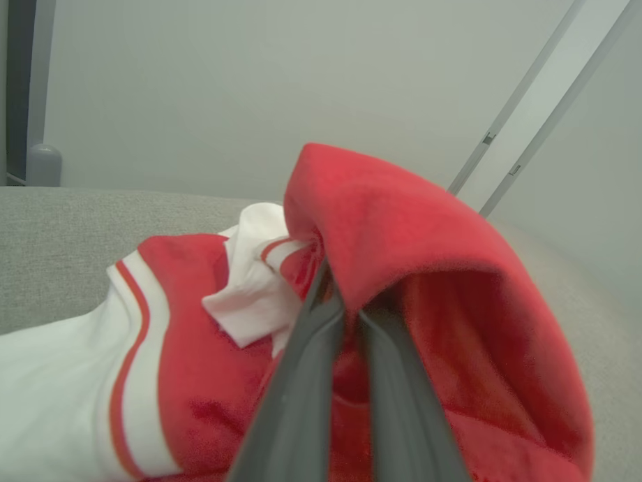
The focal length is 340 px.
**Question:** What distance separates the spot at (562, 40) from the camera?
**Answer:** 90.1 centimeters.

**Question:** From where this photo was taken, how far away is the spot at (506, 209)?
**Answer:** 106.3 centimeters.

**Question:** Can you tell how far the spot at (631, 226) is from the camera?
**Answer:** 77.8 centimeters.

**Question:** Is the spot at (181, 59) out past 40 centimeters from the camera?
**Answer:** Yep.

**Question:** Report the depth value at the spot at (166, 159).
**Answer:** 59.1 centimeters.

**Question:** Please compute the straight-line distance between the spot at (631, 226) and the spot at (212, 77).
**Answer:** 100.3 centimeters.

